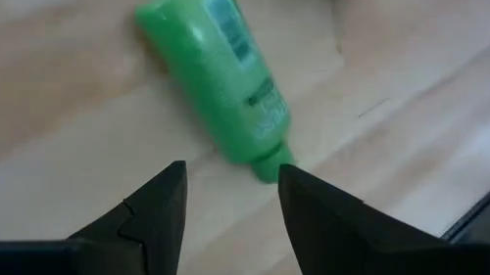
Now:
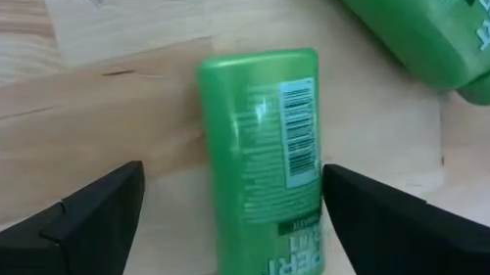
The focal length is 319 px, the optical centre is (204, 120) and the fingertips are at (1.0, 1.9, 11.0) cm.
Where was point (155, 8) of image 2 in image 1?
out of view
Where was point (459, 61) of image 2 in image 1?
out of view
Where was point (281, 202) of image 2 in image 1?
[243, 83]
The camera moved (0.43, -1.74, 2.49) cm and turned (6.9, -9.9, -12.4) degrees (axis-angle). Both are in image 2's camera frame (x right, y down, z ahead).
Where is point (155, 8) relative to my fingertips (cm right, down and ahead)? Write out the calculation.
Match in image 1: out of view, so can't triangulate
Depth by eye ≈ 10.3 cm
Right of the camera = (x - centre x) * depth / focal length = (155 - 204) * 10.3 / 319 = -1.6 cm
Down from the camera = (y - centre y) * depth / focal length = (8 - 120) * 10.3 / 319 = -3.6 cm
Offset = (right, down, depth) - fingertips = (-1.6, -3.6, 10.3) - (1.0, 1.9, 11.0) = (-2.6, -5.5, -0.7) cm
Between the fingers? no
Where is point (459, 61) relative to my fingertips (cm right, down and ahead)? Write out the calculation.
Match in image 1: out of view, so can't triangulate
Depth by eye ≈ 10.5 cm
Right of the camera = (x - centre x) * depth / focal length = (459 - 204) * 10.5 / 319 = 8.4 cm
Down from the camera = (y - centre y) * depth / focal length = (61 - 120) * 10.5 / 319 = -1.9 cm
Offset = (right, down, depth) - fingertips = (8.4, -1.9, 10.5) - (1.0, 1.9, 11.0) = (7.4, -3.8, -0.5) cm
Between the fingers? no
